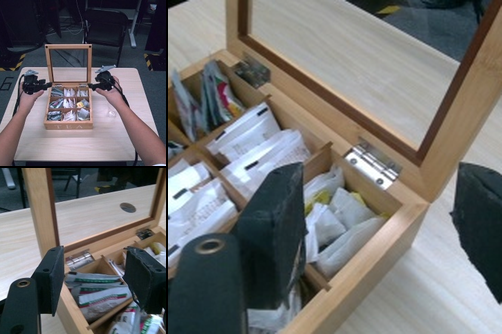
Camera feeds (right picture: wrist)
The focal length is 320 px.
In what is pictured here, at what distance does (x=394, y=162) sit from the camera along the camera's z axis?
0.693 feet

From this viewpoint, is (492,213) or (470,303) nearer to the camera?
(492,213)

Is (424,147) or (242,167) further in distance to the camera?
(242,167)

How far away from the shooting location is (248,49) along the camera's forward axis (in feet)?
0.902

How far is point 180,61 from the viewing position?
1.321 ft

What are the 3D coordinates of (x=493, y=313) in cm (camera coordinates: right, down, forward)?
(11.7, 10.8, 23.2)

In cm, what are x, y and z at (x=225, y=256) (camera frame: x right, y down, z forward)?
(-2.2, 1.8, 6.5)

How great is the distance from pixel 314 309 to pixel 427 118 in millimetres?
128

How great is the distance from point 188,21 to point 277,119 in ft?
0.953

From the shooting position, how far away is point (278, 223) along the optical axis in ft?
0.239

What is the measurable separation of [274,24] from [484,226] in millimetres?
242

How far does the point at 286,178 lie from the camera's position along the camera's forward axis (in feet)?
0.299

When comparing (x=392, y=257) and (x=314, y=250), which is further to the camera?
(x=392, y=257)

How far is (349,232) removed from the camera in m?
0.204

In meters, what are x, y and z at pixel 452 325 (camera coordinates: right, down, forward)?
(0.085, 0.115, 0.229)

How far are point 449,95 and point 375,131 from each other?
5.9 centimetres

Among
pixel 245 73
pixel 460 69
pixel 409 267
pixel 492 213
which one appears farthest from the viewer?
pixel 245 73

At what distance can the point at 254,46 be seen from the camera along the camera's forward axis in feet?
0.892

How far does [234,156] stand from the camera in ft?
0.819

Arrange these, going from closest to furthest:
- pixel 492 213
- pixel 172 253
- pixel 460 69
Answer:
pixel 492 213, pixel 460 69, pixel 172 253

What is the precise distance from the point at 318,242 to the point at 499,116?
0.255 metres

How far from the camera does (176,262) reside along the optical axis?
0.617 ft

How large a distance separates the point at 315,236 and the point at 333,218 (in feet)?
0.058
